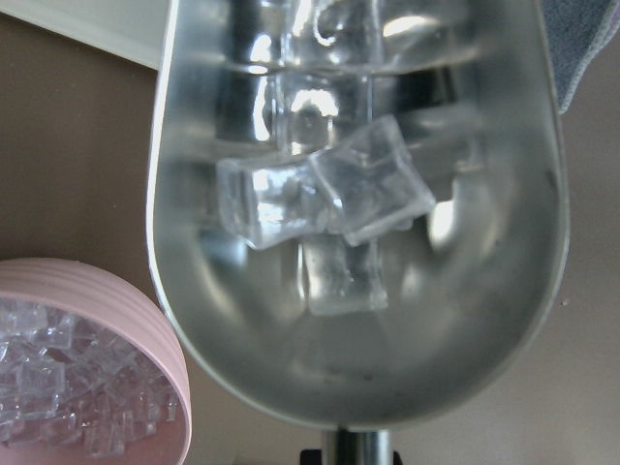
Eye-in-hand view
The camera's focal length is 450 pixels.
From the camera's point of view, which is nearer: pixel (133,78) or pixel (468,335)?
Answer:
pixel (468,335)
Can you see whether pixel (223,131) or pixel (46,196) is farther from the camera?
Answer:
pixel (46,196)
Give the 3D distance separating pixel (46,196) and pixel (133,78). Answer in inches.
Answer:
4.1
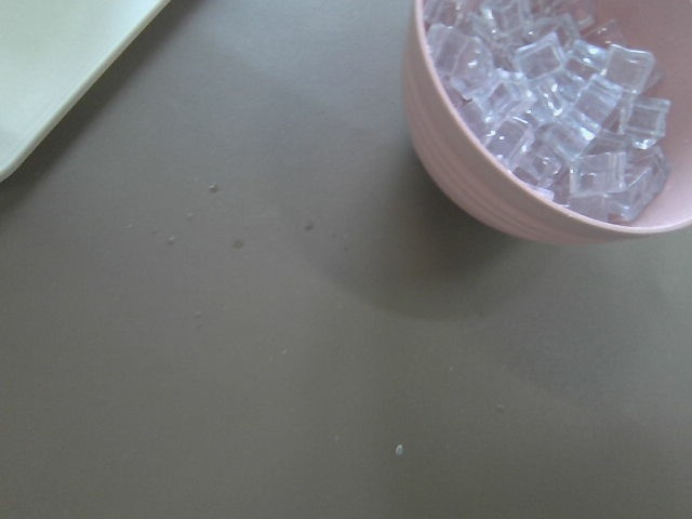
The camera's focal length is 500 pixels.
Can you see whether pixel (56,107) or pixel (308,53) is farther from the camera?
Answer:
pixel (308,53)
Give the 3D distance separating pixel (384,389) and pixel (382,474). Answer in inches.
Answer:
1.8
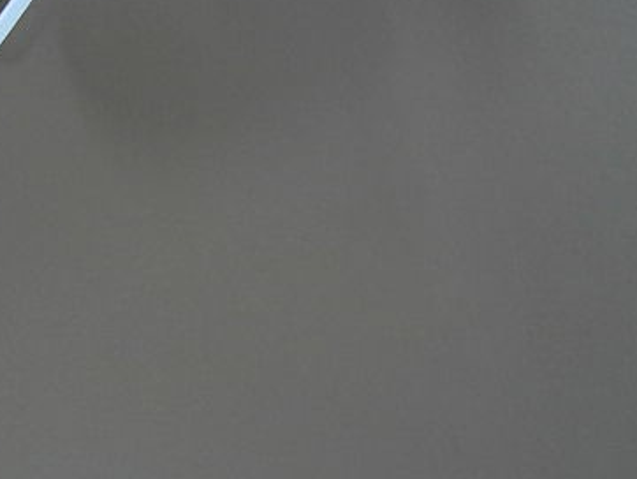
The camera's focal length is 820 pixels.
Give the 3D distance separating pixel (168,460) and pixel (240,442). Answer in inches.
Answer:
1.1
